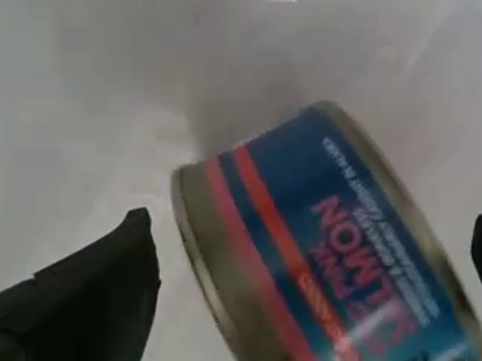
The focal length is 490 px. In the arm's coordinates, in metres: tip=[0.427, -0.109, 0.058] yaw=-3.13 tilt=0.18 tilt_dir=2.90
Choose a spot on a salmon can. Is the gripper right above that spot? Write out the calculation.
Salmon can: at (345, 318)
Going straight down, the gripper lands at: (327, 235)
Error right in the image ≈ -0.005 m (measured parallel to the ground, though from here the point appears right of the landing spot)
Error up in the image ≈ 0.001 m
Image right, in the arm's axes = (cos(yaw), sin(yaw)) = (cos(-3.13), sin(-3.13)) = (-1.000, -0.012)
Image up, in the arm's axes = (-sin(yaw), cos(yaw)) = (0.012, -1.000)
Move = error right * image right + error up * image up = -0.005 * (-1.000, -0.012) + 0.001 * (0.012, -1.000) = (0.005, -0.001) m
Goal = tip + move = (0.427, -0.109) + (0.005, -0.001) = (0.432, -0.110) m
Distance to move = sqrt(0.005^2 + (-0.001)^2) = 0.005 m
Lined up (within 0.02 m)? 0.005 < 0.02, so yes
